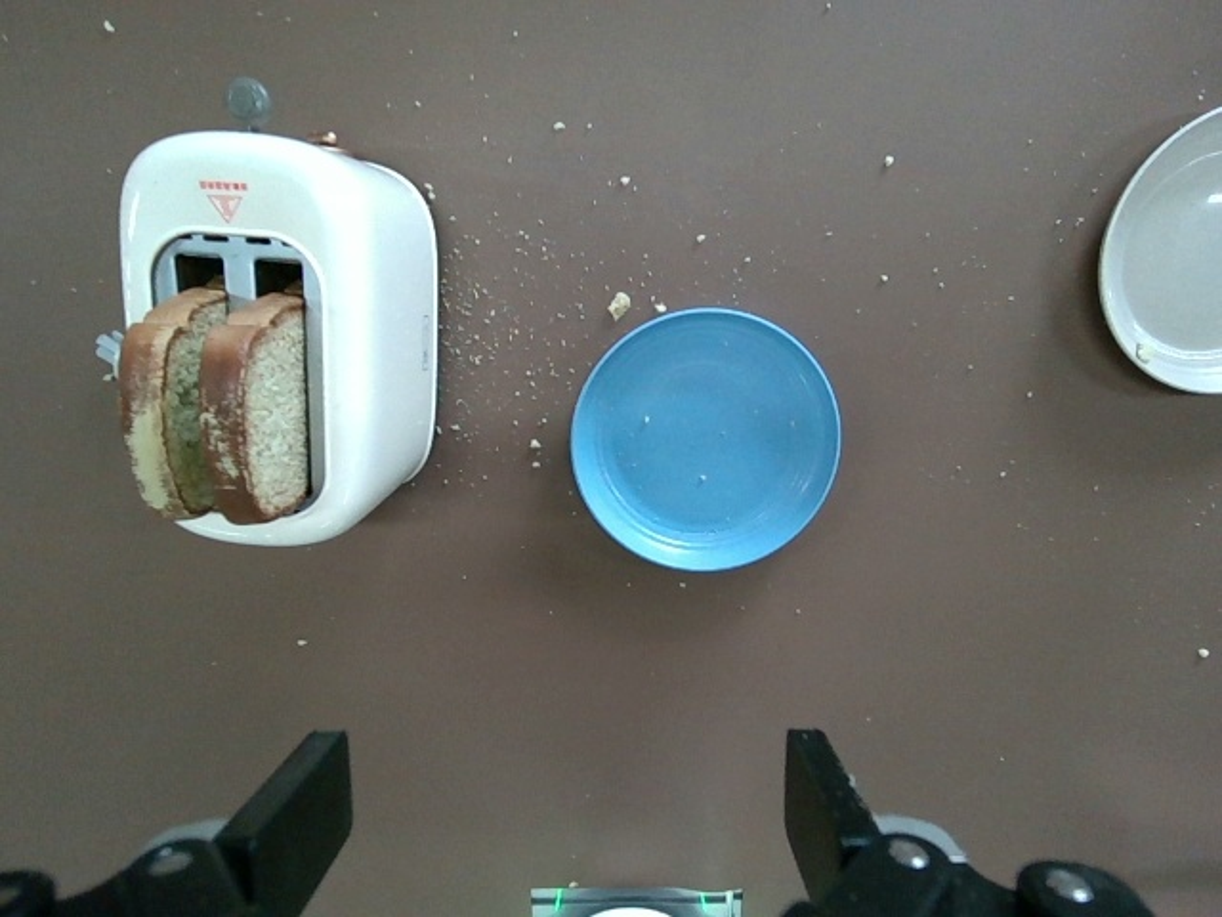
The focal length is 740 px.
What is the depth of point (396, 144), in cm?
51.2
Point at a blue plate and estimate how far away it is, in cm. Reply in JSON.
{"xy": [707, 421], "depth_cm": 55.8}
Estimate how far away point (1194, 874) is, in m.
0.671
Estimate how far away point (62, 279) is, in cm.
53.6
